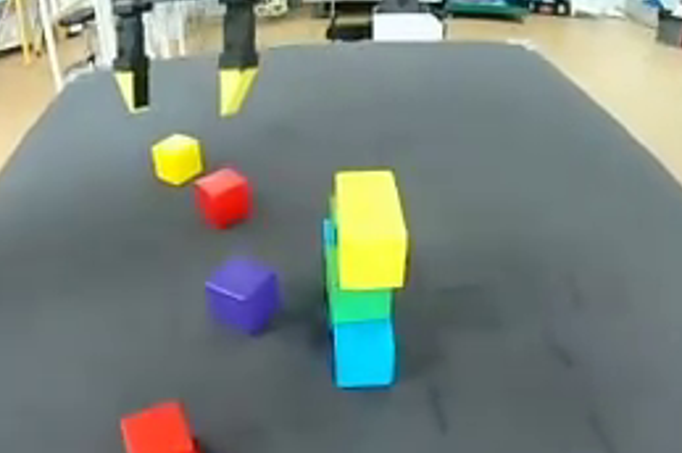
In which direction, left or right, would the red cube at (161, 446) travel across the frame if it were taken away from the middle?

Left.

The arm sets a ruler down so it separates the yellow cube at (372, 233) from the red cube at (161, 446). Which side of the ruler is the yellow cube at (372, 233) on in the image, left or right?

Right.

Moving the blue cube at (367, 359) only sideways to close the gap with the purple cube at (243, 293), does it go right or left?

Left.

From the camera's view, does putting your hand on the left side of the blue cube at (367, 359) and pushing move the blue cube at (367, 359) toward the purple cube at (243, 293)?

No.

